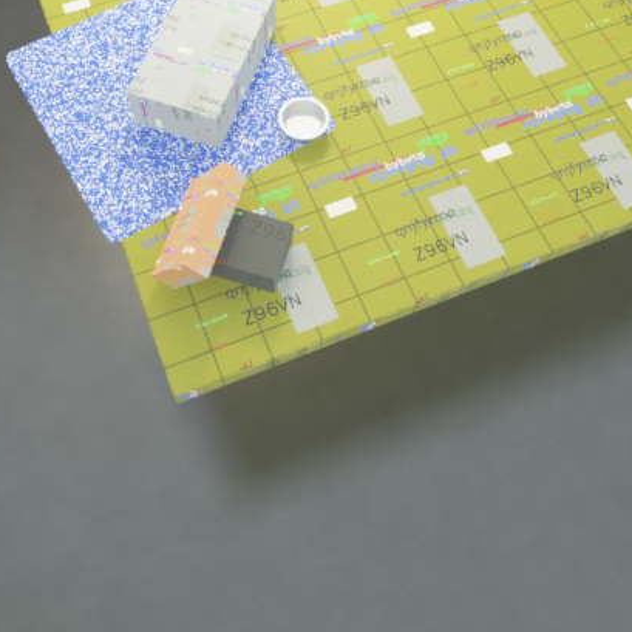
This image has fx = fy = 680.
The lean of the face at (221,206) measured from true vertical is 55 degrees.
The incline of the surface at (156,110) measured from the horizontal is 89 degrees.
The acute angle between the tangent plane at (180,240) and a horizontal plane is 55 degrees.
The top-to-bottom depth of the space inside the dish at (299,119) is 1.4 centimeters.
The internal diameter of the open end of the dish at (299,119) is 5.1 centimeters.
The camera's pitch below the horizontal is 70 degrees.
